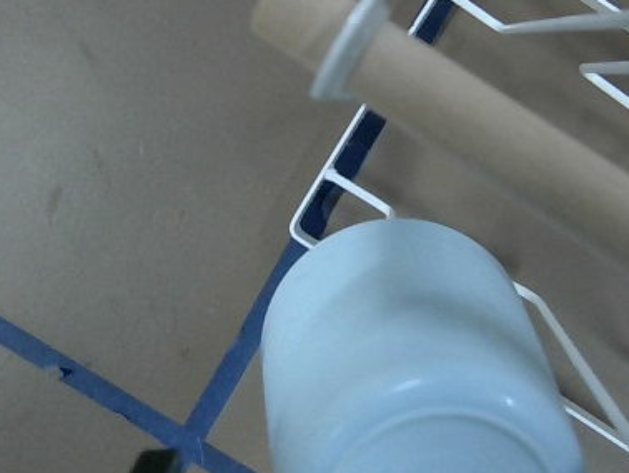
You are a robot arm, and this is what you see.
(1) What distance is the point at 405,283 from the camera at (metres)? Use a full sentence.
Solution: The camera sees the point at 405,283 at a depth of 0.169 metres.
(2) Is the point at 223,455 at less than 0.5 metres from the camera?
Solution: yes
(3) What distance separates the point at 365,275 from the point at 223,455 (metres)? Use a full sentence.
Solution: In the real scene, the point at 365,275 and the point at 223,455 are separated by 0.164 metres, point to point.
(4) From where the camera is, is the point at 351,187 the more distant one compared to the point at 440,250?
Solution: yes
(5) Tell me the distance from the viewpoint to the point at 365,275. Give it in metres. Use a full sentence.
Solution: The image puts the point at 365,275 at a depth of 0.178 metres.
